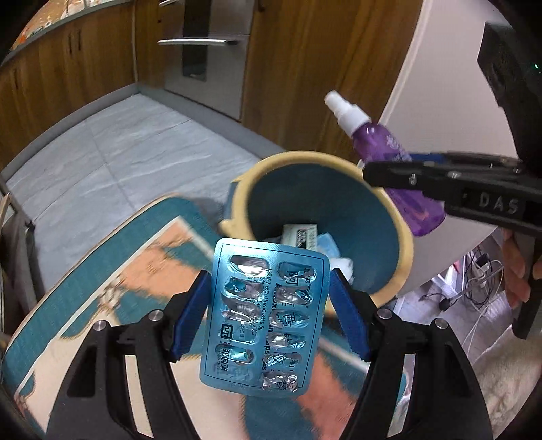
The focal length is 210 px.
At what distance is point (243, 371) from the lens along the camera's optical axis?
9.7cm

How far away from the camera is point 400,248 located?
0.837ft

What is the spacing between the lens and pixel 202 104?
741 mm

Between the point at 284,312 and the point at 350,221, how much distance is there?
0.321 meters

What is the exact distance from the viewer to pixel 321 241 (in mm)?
428

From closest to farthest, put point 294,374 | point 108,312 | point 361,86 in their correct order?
point 294,374 → point 108,312 → point 361,86

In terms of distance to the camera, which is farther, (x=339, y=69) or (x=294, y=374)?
(x=339, y=69)

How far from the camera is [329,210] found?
0.405 meters

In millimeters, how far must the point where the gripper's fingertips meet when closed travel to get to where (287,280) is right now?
21

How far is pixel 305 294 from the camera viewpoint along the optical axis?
0.111 m

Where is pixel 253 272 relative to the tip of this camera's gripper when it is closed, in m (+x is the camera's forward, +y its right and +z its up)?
(-0.017, -0.008, 0.007)

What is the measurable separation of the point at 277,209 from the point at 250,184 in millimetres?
133

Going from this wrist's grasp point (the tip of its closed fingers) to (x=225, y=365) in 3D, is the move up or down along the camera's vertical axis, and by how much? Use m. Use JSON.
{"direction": "down", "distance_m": 0.048}

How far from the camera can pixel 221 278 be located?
0.372ft

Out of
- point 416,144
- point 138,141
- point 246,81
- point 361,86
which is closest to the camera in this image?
point 416,144

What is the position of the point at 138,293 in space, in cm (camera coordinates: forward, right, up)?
(18.9, -14.5, -8.0)

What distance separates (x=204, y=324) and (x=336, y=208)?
314mm

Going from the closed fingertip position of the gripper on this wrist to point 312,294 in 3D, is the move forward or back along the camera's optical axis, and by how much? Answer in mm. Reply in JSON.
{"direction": "back", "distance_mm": 20}

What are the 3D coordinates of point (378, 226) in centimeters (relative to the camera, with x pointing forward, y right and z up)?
(32.1, 18.8, -0.8)

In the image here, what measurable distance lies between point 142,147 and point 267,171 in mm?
690

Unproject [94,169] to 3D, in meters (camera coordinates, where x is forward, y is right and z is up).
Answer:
(0.595, -0.691, 0.210)

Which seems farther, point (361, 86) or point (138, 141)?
point (138, 141)

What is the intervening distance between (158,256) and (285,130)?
49.8cm

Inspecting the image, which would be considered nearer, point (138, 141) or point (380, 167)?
point (380, 167)

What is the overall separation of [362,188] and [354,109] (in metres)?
0.228

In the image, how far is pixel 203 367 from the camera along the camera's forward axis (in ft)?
0.322

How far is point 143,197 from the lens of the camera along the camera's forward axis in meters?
0.554
